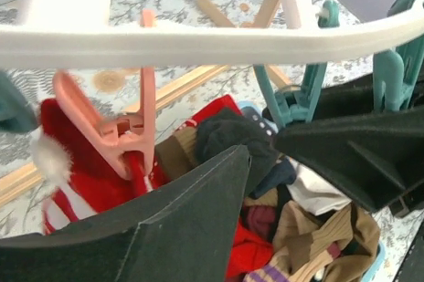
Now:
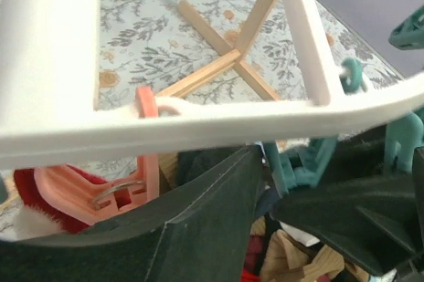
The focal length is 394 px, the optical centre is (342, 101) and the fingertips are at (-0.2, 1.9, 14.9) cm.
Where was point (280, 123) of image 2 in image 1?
[261, 44]
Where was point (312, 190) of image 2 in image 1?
[307, 124]
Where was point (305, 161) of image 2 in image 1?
[299, 99]
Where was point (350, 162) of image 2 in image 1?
[343, 106]
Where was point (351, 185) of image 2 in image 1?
[343, 121]
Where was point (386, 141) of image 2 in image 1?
[374, 83]
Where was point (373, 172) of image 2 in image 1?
[363, 112]
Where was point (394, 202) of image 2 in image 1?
[383, 138]
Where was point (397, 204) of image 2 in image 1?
[387, 143]
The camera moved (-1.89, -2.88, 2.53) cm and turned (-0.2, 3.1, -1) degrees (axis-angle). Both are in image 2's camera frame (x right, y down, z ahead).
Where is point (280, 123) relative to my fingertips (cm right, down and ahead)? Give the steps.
Same point in image 1: (261, 44)
Lens distortion: small
With the camera's turn undone = (261, 44) rotated by (0.2, -3.1, 1) degrees = (240, 40)
Disparity in y = 40 - 123 = -83 px
Pixels from centre = 40 - 101 = -61 px
Depth = (focal length × move down - pixels from centre × move ahead) / disparity = (394 × (-2.88) - (-61) × 2.53) / (-83) = (-1134.72 - (-154.33)) / (-83) = -980.39 / (-83) = 11.8 cm
Right of the camera = (x - centre x) × depth / focal length = (280 - 342) × 11.8 / 394 = -1.9 cm
Down from the camera = (y - centre y) × depth / focal length = (123 - 101) × 11.8 / 394 = 0.7 cm
From the fingertips = (right, down, depth) - fingertips = (-1.9, 0.7, 11.8) - (-0.2, 1.9, 14.9) = (-1.7, -1.2, -3.1) cm
Is that point where the fingertips would close? no
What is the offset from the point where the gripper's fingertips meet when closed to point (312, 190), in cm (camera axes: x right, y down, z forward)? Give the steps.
Same point in image 1: (307, 124)
Lens distortion: small
With the camera's turn undone = (307, 124) rotated by (0.2, -3.1, 1) degrees = (285, 122)
Disparity in y = 122 - 190 = -68 px
Pixels from centre = 122 - 101 = 21 px
Depth = (focal length × move down - pixels from centre × move ahead) / disparity = (394 × (-2.88) - 21 × 2.53) / (-68) = (-1134.72 - 53.13) / (-68) = -1187.85 / (-68) = 17.5 cm
Right of the camera = (x - centre x) × depth / focal length = (312 - 342) × 17.5 / 394 = -1.3 cm
Down from the camera = (y - centre y) × depth / focal length = (190 - 101) × 17.5 / 394 = 4.0 cm
From the fingertips = (right, down, depth) - fingertips = (-1.3, 4.0, 17.5) - (-0.2, 1.9, 14.9) = (-1.1, 2.1, 2.6) cm
Is that point where the fingertips would close? no
